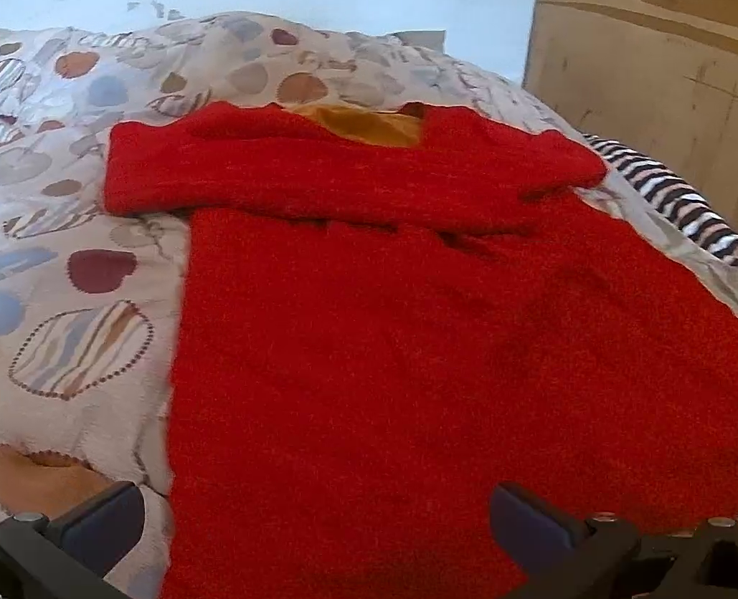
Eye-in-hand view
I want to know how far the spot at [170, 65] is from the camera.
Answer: Approximately 62.1 cm.
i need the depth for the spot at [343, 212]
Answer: Approximately 36.9 cm.
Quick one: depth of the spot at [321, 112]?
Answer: Approximately 54.2 cm.
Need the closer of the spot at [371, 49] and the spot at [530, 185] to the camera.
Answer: The spot at [530, 185].
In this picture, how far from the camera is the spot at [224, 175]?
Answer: Approximately 39.8 cm.
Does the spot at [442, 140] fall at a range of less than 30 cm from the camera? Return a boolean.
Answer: False
